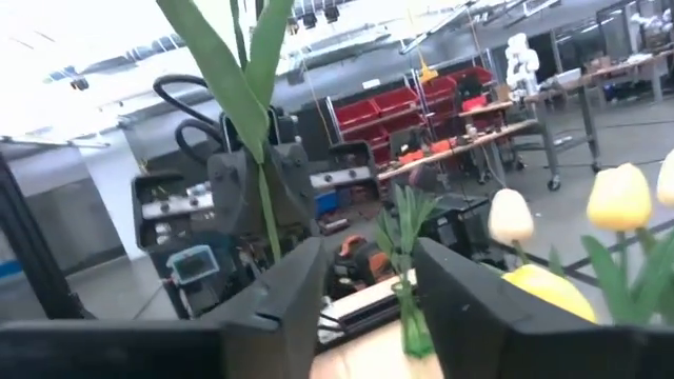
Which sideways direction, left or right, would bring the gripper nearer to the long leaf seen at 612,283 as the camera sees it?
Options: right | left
right
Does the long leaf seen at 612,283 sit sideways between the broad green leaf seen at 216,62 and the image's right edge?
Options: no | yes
yes
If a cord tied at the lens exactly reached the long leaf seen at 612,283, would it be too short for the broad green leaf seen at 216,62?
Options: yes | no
no
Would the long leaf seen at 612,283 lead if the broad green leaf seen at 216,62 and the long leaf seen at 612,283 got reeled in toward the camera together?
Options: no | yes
no
